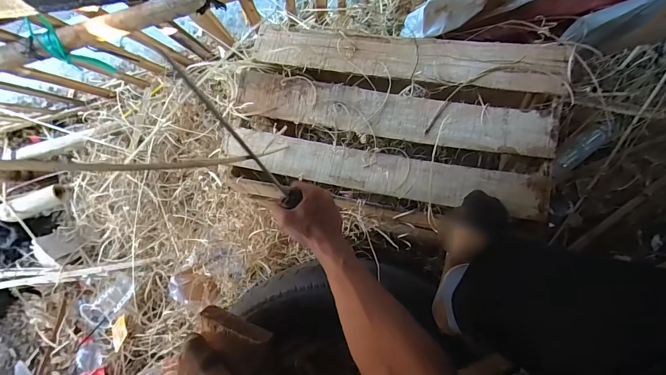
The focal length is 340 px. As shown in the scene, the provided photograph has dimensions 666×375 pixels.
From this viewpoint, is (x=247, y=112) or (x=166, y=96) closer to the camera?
(x=247, y=112)

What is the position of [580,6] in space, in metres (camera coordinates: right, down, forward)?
(0.469, -0.342, 0.642)

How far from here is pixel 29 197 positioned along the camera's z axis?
3.153 feet

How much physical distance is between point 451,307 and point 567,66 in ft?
1.506

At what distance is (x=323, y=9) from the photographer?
2.860 feet

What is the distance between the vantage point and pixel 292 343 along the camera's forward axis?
63.1 cm

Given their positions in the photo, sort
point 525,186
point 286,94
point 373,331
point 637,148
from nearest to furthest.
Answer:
point 373,331, point 525,186, point 286,94, point 637,148

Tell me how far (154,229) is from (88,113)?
1.370 ft

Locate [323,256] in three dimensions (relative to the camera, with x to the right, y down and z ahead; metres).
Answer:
(-0.013, 0.093, 0.455)

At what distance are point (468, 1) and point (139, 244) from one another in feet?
3.398

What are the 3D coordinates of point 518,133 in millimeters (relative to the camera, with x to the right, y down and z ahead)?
(329, -97, 602)

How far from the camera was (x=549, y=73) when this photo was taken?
0.593m

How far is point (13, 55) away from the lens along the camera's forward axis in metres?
0.596

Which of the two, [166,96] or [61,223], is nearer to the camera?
[166,96]

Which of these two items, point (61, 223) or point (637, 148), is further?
point (61, 223)

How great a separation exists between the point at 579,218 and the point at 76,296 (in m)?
1.423

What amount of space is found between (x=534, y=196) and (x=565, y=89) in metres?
0.194

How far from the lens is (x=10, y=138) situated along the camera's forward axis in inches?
41.94

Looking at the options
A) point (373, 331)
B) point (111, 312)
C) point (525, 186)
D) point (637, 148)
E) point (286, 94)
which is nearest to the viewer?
point (373, 331)

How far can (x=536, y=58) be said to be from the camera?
605 mm

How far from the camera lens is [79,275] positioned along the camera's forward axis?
1.002 m

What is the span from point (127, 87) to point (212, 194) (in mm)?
446

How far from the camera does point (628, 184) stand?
0.849m
